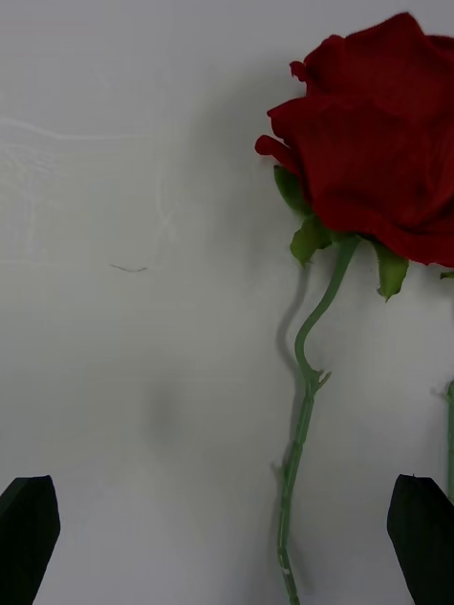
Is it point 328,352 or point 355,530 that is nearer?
point 328,352

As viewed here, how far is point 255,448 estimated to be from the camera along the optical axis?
20.1cm

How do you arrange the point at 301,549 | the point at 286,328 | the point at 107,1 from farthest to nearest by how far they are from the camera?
the point at 301,549 → the point at 286,328 → the point at 107,1

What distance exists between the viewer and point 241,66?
15.3 cm

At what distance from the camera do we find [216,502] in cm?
20.6

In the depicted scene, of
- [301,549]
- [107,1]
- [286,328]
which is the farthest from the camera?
[301,549]

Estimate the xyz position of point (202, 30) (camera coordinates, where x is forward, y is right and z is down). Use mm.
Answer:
(147, -10, -108)

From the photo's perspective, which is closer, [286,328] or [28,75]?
[28,75]

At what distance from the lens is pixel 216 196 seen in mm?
165

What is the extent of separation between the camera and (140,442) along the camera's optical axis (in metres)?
0.19

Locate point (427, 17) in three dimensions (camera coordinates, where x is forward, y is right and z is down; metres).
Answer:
(0.160, 0.086, -0.123)

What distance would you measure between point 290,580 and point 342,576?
36mm

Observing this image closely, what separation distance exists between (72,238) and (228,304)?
0.246 feet

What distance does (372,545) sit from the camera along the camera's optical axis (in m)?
0.23

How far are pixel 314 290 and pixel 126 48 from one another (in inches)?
5.13

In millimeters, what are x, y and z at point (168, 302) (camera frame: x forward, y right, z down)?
(173, -27, 0)

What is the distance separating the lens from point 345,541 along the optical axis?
22.9 centimetres

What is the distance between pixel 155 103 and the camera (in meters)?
0.15

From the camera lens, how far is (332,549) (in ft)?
0.75

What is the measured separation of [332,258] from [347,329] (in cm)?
3.8

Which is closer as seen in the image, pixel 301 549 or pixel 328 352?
pixel 328 352

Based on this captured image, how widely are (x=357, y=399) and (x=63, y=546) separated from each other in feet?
0.58

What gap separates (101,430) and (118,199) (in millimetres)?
111
